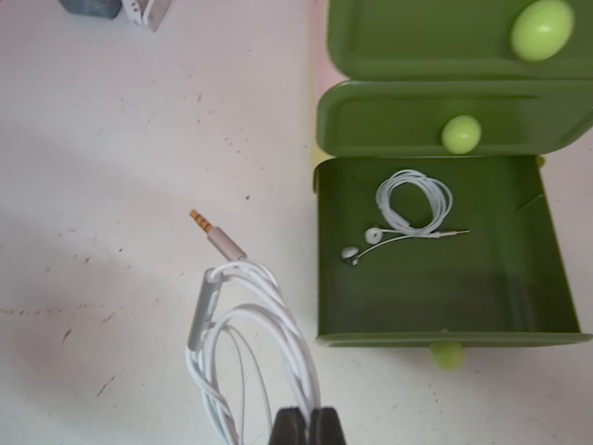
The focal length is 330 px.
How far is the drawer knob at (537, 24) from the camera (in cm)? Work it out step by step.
Real size ~ 2.5 cm
Edge pixels: (523, 10), (561, 48)
Apparent size = sqrt((561 - 523)**2 + (48 - 10)**2) = 54 px
Distance = focal length * real size / apparent size = 330 * 2.5 / 54 = 15.3 cm
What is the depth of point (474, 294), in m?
0.308
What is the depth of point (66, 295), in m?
0.302
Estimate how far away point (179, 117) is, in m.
0.376
